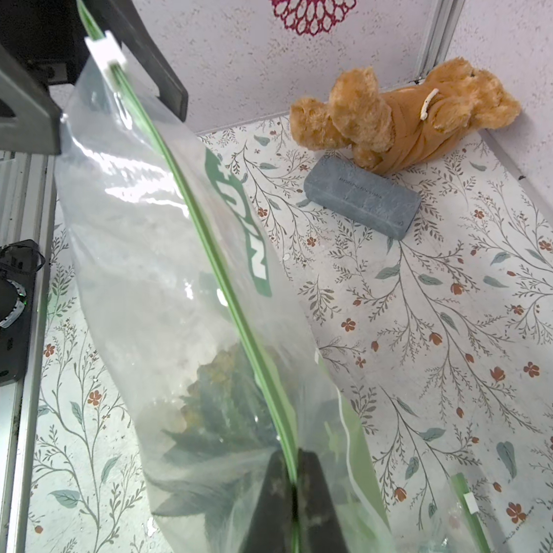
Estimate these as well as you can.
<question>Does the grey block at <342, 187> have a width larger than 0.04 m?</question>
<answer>yep</answer>
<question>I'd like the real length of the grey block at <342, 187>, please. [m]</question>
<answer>about 0.16 m</answer>
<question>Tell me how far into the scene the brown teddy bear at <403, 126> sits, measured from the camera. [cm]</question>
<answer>about 44 cm</answer>
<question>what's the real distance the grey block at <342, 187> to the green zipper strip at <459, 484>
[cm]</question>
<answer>about 37 cm</answer>
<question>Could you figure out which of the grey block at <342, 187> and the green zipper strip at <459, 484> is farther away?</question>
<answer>the grey block</answer>
